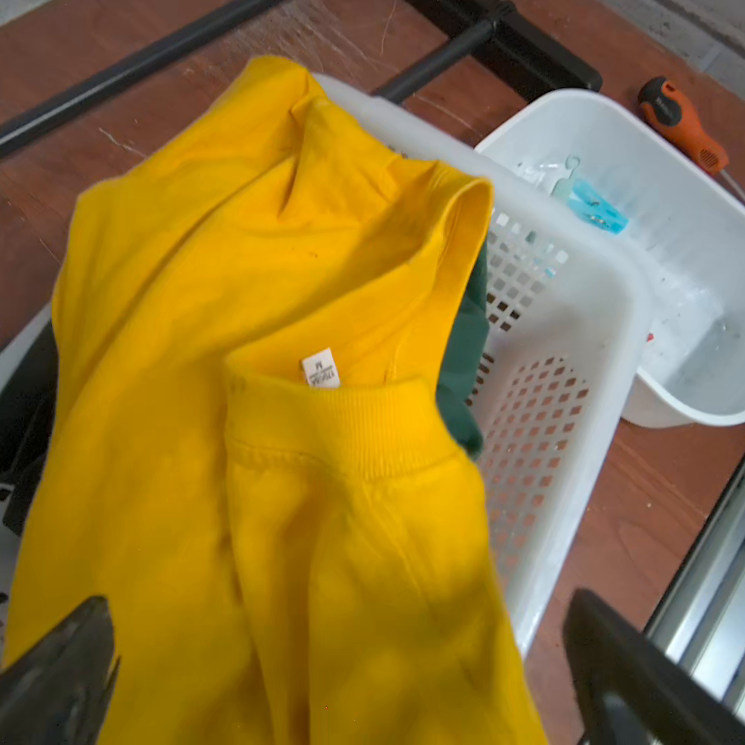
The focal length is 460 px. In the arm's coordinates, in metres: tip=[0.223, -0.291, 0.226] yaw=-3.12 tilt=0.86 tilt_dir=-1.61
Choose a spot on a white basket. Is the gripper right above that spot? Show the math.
White basket: pixel (737, 296)
Where the gripper would land: (336, 597)
Error right in the picture ≈ 0.326 m
Error up in the picture ≈ 0.186 m
Picture right, in the arm's axes = (cos(yaw), sin(yaw)) = (cos(-3.12), sin(-3.12)) = (-1.000, -0.022)
Picture up, in the arm's axes = (-sin(yaw), cos(yaw)) = (0.022, -1.000)
Move = error right × picture right + error up × picture up = 0.326 × (-1.000, -0.022) + 0.186 × (0.022, -1.000) = (-0.322, -0.193) m
Goal = tip + move = (0.223, -0.291) + (-0.322, -0.193) = (-0.099, -0.484) m
Length of the move = √((-0.322)² + (-0.193)²) = 0.375 m
Lined up (within 0.02 m)? 0.375 ≥ 0.02, so no
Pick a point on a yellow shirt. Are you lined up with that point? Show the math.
Yellow shirt: pixel (268, 512)
Where the gripper would land: (336, 597)
Error right in the picture ≈ -0.021 m
Error up in the picture ≈ 0.020 m
Picture right, in the arm's axes = (cos(yaw), sin(yaw)) = (cos(-3.12), sin(-3.12)) = (-1.000, -0.022)
Picture up, in the arm's axes = (-sin(yaw), cos(yaw)) = (0.022, -1.000)
Move = error right × picture right + error up × picture up = -0.021 × (-1.000, -0.022) + 0.020 × (0.022, -1.000) = (0.021, -0.020) m
Goal = tip + move = (0.223, -0.291) + (0.021, -0.020) = (0.244, -0.311) m
Length of the move = √(0.021² + (-0.020)²) = 0.029 m
Lined up (within 0.02 m)? 0.029 ≥ 0.02, so no
